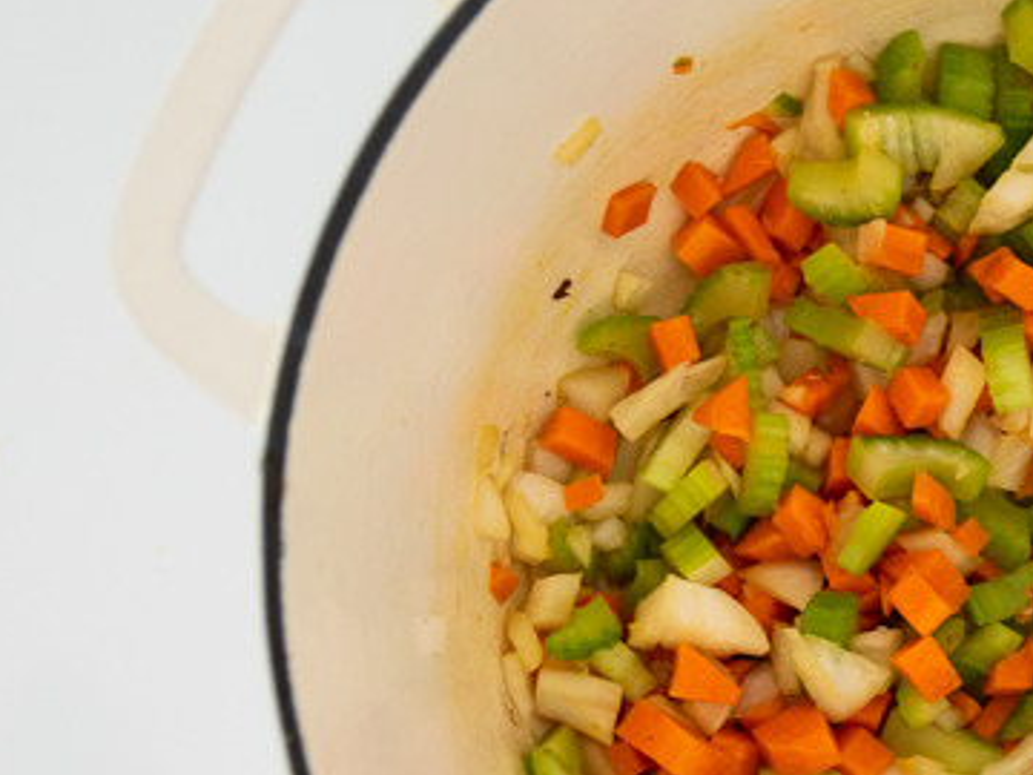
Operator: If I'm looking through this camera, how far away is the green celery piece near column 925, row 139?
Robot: 0.398 m
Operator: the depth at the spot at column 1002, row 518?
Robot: 0.402 m
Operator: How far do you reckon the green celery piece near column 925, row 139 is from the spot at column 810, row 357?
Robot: 0.045 m
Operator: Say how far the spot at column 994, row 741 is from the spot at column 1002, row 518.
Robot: 0.041 m
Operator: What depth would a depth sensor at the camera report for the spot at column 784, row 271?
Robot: 0.413 m
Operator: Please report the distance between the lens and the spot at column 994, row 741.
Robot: 0.409 m
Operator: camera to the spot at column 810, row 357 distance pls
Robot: 0.413 m
